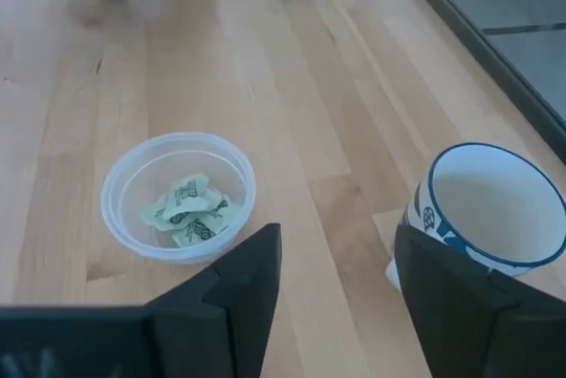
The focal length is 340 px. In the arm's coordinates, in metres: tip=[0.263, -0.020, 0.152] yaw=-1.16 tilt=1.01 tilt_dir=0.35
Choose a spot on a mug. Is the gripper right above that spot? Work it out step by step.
Mug: at (493, 214)
Where the gripper would land: (300, 354)
Error right in the image ≈ 0.130 m
Error up in the image ≈ 0.079 m
Image right, in the arm's axes = (cos(yaw), sin(yaw)) = (cos(-1.16), sin(-1.16)) = (0.399, -0.917)
Image up, in the arm's axes = (-sin(yaw), cos(yaw)) = (0.917, 0.399)
Move = error right × image right + error up × image up = 0.130 × (0.399, -0.917) + 0.079 × (0.917, 0.399) = (0.124, -0.088) m
Target = tip + move = (0.263, -0.020) + (0.124, -0.088) = (0.387, -0.108) m
Distance to move = √(0.124² + (-0.088)²) = 0.152 m
Lined up (within 0.02 m)? 0.152 ≥ 0.02, so no
